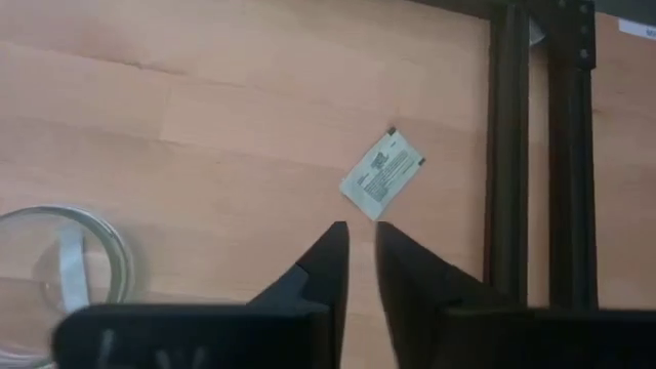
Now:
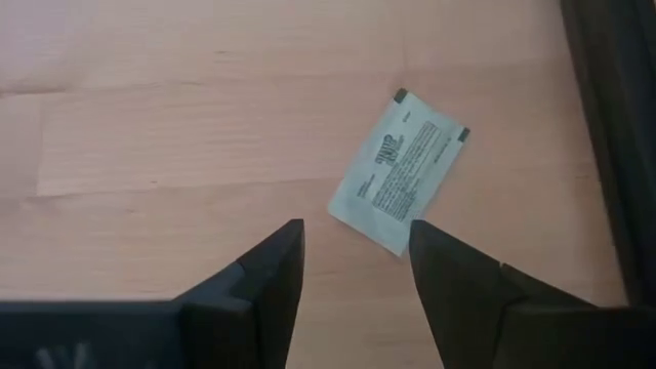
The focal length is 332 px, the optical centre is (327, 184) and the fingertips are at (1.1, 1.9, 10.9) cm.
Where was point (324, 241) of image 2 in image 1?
[333, 205]
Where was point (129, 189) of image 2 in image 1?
[220, 148]
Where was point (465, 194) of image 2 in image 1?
[415, 195]
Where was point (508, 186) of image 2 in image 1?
[438, 196]
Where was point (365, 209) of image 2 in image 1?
[360, 192]
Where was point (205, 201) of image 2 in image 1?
[266, 166]
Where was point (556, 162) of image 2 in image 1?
[464, 188]
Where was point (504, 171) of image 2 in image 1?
[438, 187]
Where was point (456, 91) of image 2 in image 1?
[423, 136]
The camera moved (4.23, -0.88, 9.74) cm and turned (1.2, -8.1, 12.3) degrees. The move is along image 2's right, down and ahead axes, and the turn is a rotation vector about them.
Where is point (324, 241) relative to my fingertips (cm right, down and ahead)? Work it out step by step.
Match in image 1: (333, 205)
Lens distortion: small
Without the rotation = (333, 205) rotated by (-1.2, 8.1, -12.3) degrees = (385, 205)
Parallax in x = 385 - 324 = 61 px
Pixels from centre = 385 - 327 = 58 px
Depth = (focal length * move right - pixels from centre * move ahead) / parallax = (332 * 4.23 - 58 * 9.74) / 61 = (1404.36 - 564.92) / 61 = 839.44 / 61 = 13.8 cm
Right of the camera = (x - centre x) * depth / focal length = (324 - 327) * 13.8 / 332 = -0.1 cm
Down from the camera = (y - centre y) * depth / focal length = (241 - 184) * 13.8 / 332 = 2.4 cm
Offset = (right, down, depth) - fingertips = (-0.1, 2.4, 13.8) - (1.1, 1.9, 10.9) = (-1.2, 0.5, 2.9) cm
Between the fingers? no
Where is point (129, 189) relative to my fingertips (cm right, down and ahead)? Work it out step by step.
Match in image 1: (220, 148)
Lens distortion: small
Without the rotation = (220, 148) rotated by (-1.2, 8.1, -12.3) degrees = (265, 174)
Parallax in x = 265 - 129 = 136 px
Pixels from centre = 265 - 327 = -62 px
Depth = (focal length * move right - pixels from centre * move ahead) / parallax = (332 * 4.23 - (-62) * 9.74) / 136 = (1404.36 - (-603.88)) / 136 = 2008.24 / 136 = 14.8 cm
Right of the camera = (x - centre x) * depth / focal length = (129 - 327) * 14.8 / 332 = -8.8 cm
Down from the camera = (y - centre y) * depth / focal length = (189 - 184) * 14.8 / 332 = 0.2 cm
Offset = (right, down, depth) - fingertips = (-8.8, 0.2, 14.8) - (1.1, 1.9, 10.9) = (-9.9, -1.7, 3.9) cm
Between the fingers? no
